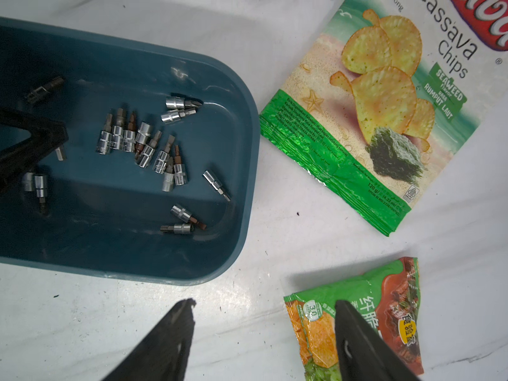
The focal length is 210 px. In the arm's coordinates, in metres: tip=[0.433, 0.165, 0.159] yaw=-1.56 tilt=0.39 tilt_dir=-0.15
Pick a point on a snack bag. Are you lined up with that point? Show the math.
Snack bag: pixel (393, 88)
Spot straight below the gripper: (258, 229)
Offset right in the image: about 0.130 m
Offset up in the image: about 0.135 m
Image right, in the arm's axes = (cos(yaw), sin(yaw)) = (cos(-1.56), sin(-1.56)) = (0.011, -1.000)
Image up, in the arm's axes = (-sin(yaw), cos(yaw)) = (1.000, 0.011)
Move = offset right * image right + offset up * image up = 0.130 * (0.011, -1.000) + 0.135 * (1.000, 0.011) = (0.136, -0.129) m
Goal = tip + move = (0.433, 0.165) + (0.136, -0.129) = (0.569, 0.036) m
Length of the move = sqrt(0.136^2 + (-0.129)^2) = 0.187 m
Lined up (within 0.02 m)? 0.187 >= 0.02, so no
